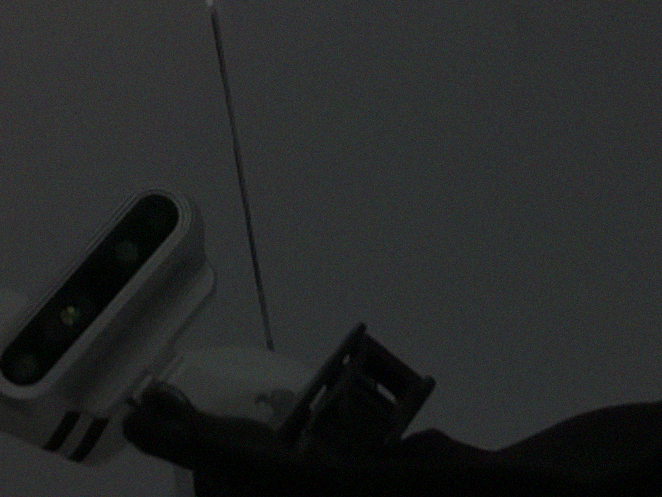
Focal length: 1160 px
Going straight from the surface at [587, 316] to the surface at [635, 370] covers 6.0 cm.
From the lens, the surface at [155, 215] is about 42.2 cm away.
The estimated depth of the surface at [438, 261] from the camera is 88.5 cm.
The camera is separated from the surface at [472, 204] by 88.5 cm.
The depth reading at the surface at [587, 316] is 90.7 cm.
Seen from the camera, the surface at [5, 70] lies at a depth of 82.8 cm.
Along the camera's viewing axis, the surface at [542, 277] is 89.8 cm out.
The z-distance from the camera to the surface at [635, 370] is 91.6 cm.
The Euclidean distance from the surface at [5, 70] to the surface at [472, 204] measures 34.8 cm.
